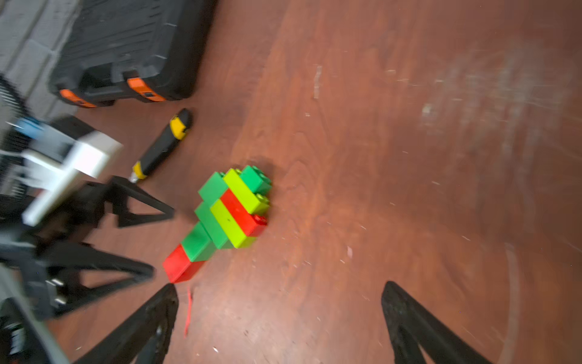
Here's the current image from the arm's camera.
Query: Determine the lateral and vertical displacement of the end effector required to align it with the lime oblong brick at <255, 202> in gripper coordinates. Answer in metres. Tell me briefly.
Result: You'd move 0.03 m left and 0.05 m down.
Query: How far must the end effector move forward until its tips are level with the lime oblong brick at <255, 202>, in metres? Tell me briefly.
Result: The lime oblong brick at <255, 202> is 0.15 m ahead.
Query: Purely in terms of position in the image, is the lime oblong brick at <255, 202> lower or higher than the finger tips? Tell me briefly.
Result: In the image, the lime oblong brick at <255, 202> appears higher than the finger tips.
